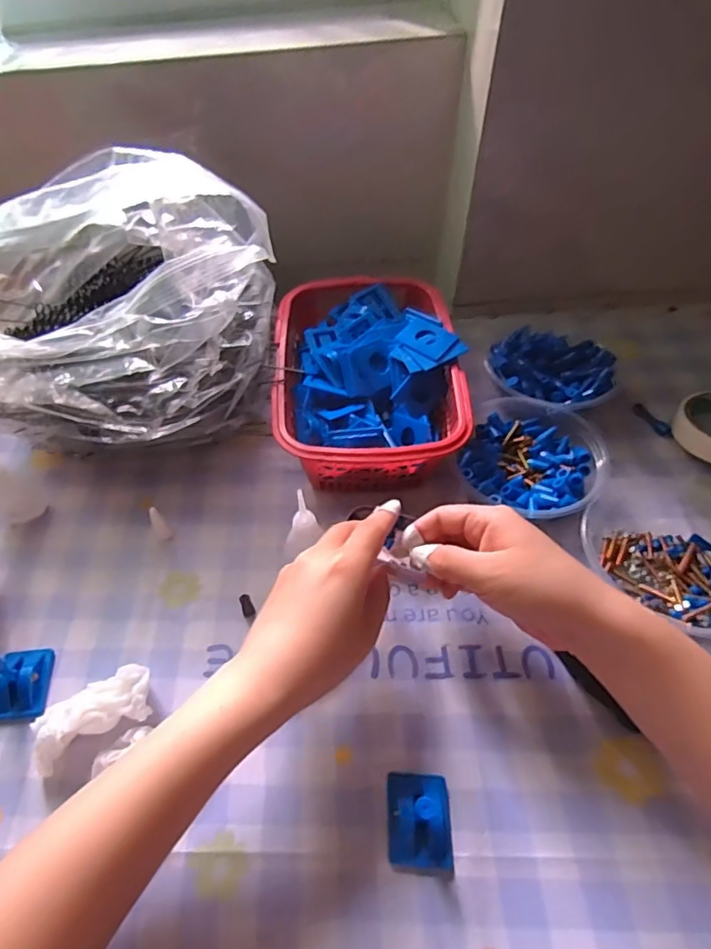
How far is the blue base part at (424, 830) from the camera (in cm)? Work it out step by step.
Endpoints: (418, 773), (421, 873)
Real size ≈ 5.7 cm
Apparent size = √((421 − 418)² + (873 − 773)²) = 100 px
Focal length ≈ 540 px
Depth = focal length × real size / apparent size = 540 × 5.7 / 100 = 30.8 cm
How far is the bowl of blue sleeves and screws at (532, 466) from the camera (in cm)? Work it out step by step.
Endpoints: (474, 427), (605, 479)
Real size ≈ 11.1 cm
Apparent size = √((605 − 474)² + (479 − 427)²) = 141 px
Depth = focal length × real size / apparent size = 540 × 11.1 / 141 = 42.5 cm
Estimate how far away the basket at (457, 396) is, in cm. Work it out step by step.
Endpoints: (371, 277), (371, 490)
Real size ≈ 18.7 cm
Apparent size = 490 − 277 = 213 px
Depth = focal length × real size / apparent size = 540 × 18.7 / 213 = 47.4 cm
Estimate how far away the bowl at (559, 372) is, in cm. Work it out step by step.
Endpoints: (487, 355), (616, 383)
Real size ≈ 11.8 cm
Apparent size = √((616 − 487)² + (383 − 355)²) = 132 px
Depth = focal length × real size / apparent size = 540 × 11.8 / 132 = 48.3 cm
